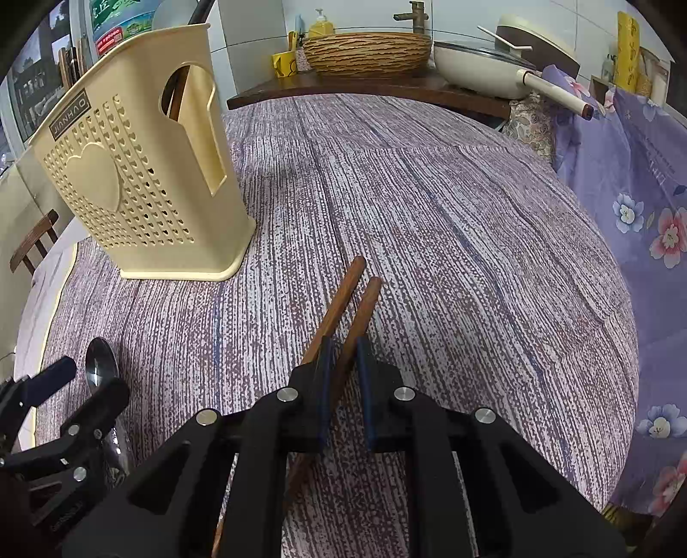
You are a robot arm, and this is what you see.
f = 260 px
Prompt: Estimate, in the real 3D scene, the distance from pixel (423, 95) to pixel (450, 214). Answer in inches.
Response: 19.2 inches

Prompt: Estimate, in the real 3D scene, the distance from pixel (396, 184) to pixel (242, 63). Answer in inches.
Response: 32.5 inches

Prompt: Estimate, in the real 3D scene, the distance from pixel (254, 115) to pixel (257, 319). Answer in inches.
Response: 16.8 inches

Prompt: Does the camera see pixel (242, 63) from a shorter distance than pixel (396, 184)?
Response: no

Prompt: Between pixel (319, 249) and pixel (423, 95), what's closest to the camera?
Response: pixel (319, 249)

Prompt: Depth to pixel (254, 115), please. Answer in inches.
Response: 15.7 inches

